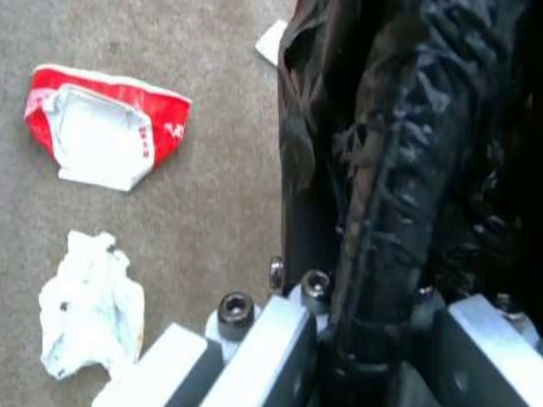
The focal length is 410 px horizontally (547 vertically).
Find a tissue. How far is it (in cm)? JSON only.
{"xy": [90, 305], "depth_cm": 37.0}
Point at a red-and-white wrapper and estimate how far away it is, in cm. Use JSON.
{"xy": [103, 129], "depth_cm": 41.4}
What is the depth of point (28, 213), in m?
0.391
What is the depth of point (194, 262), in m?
0.431
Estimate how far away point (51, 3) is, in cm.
48.3
